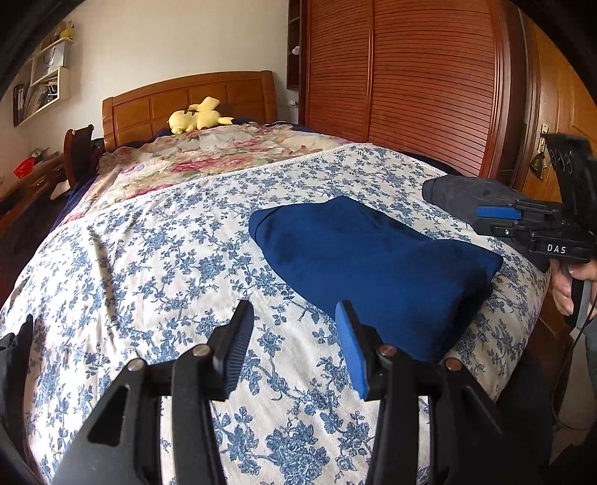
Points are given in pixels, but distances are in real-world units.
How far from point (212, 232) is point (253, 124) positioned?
140.7 cm

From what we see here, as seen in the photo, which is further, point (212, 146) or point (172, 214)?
point (212, 146)

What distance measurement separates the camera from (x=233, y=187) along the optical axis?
64.5cm

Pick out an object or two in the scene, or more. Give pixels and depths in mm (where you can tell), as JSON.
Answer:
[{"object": "slatted wardrobe", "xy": [428, 82], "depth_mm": 671}, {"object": "dark blue garment", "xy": [372, 261]}, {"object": "flowered bedspread", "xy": [168, 254], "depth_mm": 393}, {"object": "yellow plush toy", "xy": [197, 119], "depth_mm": 1359}, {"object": "dark grey folded garment", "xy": [466, 190], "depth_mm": 436}]

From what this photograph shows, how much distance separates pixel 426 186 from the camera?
0.52m

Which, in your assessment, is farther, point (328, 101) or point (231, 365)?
point (328, 101)

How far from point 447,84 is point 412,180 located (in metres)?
0.51

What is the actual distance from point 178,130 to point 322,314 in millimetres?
1609

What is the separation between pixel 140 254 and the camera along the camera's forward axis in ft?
1.27

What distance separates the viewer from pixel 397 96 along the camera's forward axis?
33.40 inches

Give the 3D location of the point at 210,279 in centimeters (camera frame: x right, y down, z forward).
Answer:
(-13.6, 5.0, 34.2)

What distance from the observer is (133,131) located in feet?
4.15

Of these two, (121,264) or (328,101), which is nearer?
(121,264)

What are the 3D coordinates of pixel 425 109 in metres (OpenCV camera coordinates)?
(0.569, -0.604, 0.752)

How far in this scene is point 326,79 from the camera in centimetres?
124.3

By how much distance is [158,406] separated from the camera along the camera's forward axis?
0.06 m

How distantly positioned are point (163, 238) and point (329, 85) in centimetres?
143.7

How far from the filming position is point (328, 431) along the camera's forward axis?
0.16m
